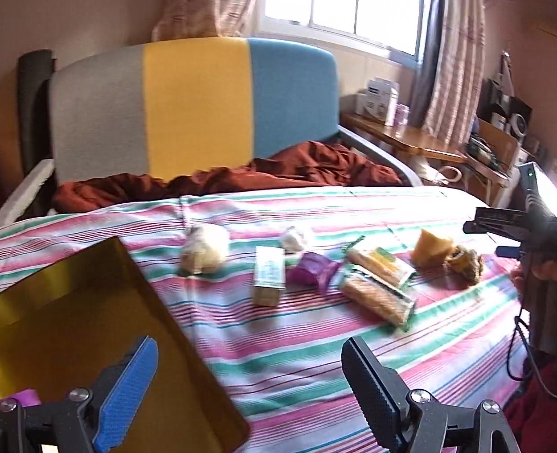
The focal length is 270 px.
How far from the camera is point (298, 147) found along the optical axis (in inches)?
28.39

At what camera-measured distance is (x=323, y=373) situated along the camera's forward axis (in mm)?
235

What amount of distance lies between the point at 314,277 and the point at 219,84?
0.83 metres

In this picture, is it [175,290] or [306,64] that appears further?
[306,64]

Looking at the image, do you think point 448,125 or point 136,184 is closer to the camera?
point 136,184

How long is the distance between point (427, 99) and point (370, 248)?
5.411 ft

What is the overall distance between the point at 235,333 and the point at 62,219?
1.278ft

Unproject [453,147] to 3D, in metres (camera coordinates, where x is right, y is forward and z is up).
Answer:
(1.011, 1.303, 0.483)

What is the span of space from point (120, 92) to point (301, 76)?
0.67 meters

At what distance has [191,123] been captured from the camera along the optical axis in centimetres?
88.3

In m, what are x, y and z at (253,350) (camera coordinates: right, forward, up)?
(-0.023, 0.250, -0.122)

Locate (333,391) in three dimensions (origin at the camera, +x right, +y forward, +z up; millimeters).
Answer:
(55, 219, -151)

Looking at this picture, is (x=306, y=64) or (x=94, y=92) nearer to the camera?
(x=94, y=92)

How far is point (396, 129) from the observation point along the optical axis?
1.26 metres

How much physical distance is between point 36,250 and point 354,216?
22.52 inches

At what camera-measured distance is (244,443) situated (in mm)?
135

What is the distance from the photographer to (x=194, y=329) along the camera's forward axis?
255 mm

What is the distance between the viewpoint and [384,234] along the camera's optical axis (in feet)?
1.53

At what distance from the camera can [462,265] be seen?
37.7cm

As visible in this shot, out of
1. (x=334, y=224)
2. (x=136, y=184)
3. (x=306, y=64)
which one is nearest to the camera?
(x=334, y=224)

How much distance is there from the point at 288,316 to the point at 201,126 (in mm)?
809

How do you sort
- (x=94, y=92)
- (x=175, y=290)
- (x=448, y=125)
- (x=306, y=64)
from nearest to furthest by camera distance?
(x=175, y=290)
(x=94, y=92)
(x=306, y=64)
(x=448, y=125)

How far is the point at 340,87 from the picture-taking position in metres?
1.34
